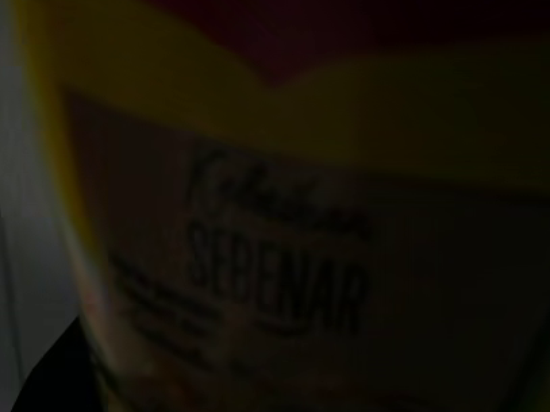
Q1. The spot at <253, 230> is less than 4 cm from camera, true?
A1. no

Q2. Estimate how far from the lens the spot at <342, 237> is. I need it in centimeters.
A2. Close to 6.1 cm.

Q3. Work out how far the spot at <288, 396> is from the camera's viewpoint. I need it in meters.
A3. The depth is 0.067 m.

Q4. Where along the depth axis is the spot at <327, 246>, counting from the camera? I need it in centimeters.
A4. The camera is 6.1 cm from the spot at <327, 246>.

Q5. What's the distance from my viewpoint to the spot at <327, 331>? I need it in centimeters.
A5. Somewhere near 6.4 cm.

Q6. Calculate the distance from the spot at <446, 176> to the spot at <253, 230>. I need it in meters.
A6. It comes to 0.022 m.

